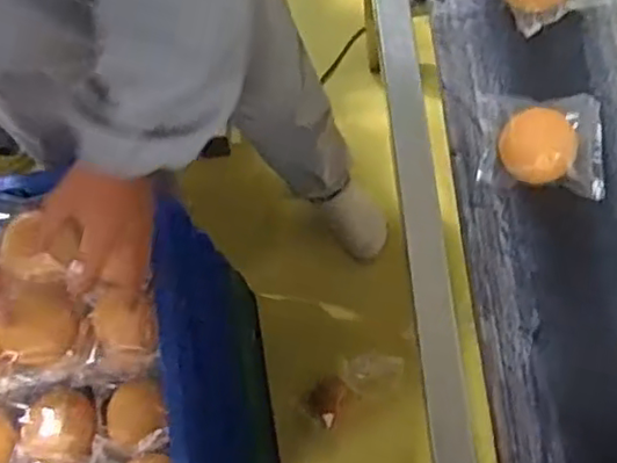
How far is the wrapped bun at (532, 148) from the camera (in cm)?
75.1
